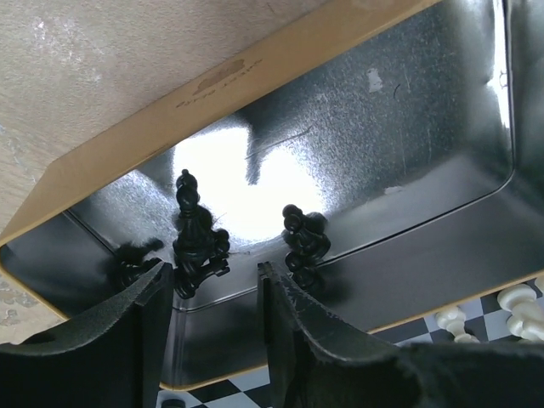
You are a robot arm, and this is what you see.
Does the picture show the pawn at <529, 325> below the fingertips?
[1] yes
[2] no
[1]
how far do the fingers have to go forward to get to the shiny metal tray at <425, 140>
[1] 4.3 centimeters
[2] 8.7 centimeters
[1]
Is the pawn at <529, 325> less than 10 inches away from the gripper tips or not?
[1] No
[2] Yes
[2]
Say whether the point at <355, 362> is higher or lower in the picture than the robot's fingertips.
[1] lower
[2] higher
[1]
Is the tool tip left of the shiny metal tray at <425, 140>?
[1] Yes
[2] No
[1]
